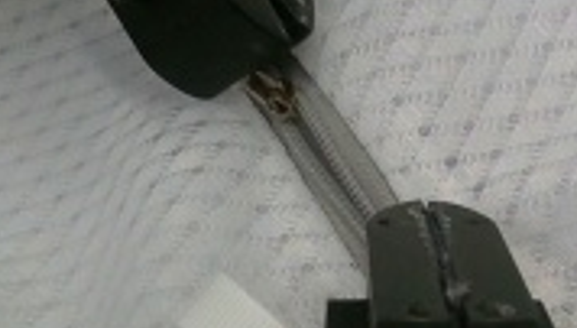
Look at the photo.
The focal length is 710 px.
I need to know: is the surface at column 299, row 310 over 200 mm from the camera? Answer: Nope
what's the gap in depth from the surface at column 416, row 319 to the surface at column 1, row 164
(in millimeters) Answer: 80 mm
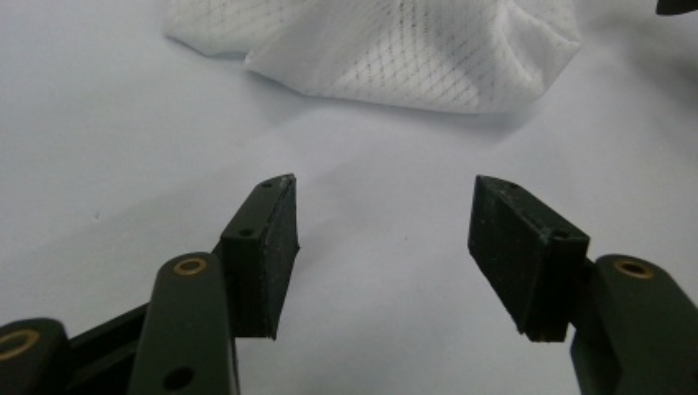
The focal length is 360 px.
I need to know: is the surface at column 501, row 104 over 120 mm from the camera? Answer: Yep
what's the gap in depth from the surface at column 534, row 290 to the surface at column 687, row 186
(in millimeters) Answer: 158 mm
